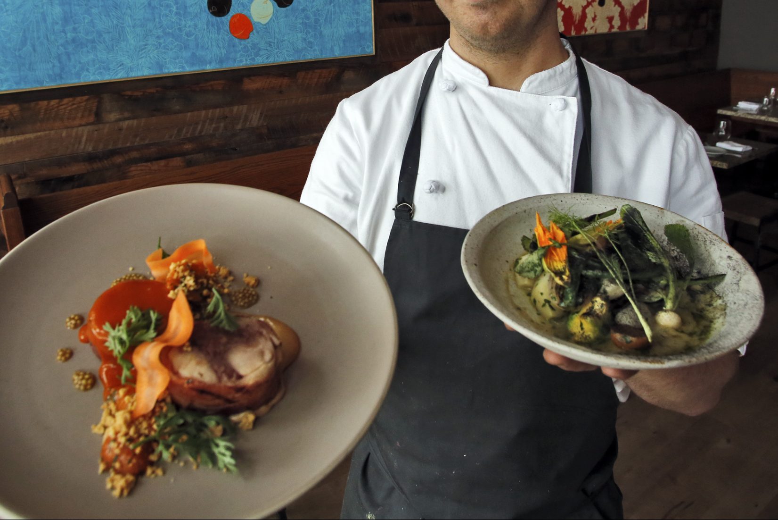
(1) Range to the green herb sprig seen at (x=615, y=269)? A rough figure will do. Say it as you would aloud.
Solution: sixty-four centimetres
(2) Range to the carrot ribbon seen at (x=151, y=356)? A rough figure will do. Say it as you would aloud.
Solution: fifty-six centimetres
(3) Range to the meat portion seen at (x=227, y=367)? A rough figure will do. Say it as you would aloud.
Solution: fifty-nine centimetres
